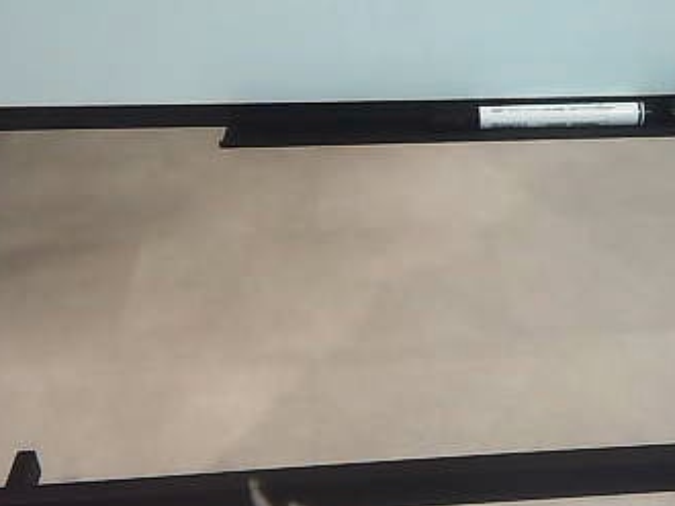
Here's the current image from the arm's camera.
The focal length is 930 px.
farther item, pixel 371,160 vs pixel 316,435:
pixel 371,160
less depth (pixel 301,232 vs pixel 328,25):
pixel 328,25
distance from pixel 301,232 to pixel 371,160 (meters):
0.27
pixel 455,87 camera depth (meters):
0.59
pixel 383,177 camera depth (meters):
1.82
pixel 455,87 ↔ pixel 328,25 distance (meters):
0.09
